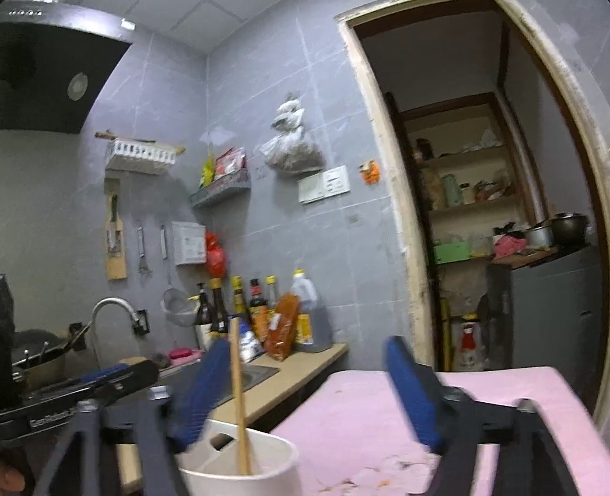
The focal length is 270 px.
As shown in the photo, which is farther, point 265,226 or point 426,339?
point 265,226

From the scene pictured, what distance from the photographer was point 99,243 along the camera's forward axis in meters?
0.687

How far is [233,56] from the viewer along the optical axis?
1103 mm

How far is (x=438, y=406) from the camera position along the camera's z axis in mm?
70

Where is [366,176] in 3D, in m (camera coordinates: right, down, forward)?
(0.180, -0.213, 0.769)

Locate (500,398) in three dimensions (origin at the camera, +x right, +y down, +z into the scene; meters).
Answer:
(0.308, 0.225, 0.287)

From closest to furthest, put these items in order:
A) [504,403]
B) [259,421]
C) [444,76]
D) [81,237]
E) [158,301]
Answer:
[504,403] < [259,421] < [81,237] < [158,301] < [444,76]

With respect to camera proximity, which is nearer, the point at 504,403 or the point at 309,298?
the point at 504,403

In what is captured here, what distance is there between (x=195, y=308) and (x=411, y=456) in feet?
2.906

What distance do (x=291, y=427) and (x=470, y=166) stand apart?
209.2 centimetres

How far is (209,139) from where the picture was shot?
1.165 metres

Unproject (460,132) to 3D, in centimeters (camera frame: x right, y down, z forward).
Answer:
(122.0, -93.6, 174.2)

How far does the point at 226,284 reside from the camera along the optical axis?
108.3cm

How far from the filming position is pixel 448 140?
1.798 m

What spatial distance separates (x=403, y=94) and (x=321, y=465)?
7.579ft

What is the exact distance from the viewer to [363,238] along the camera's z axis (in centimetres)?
79.1

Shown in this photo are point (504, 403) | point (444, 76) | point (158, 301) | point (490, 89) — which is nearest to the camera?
point (504, 403)

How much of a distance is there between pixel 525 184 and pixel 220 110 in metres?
1.953

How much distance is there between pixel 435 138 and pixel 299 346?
1911mm

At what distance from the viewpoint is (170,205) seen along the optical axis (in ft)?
3.142

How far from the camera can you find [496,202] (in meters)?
1.588

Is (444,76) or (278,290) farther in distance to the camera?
(444,76)

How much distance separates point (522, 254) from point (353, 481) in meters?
1.234
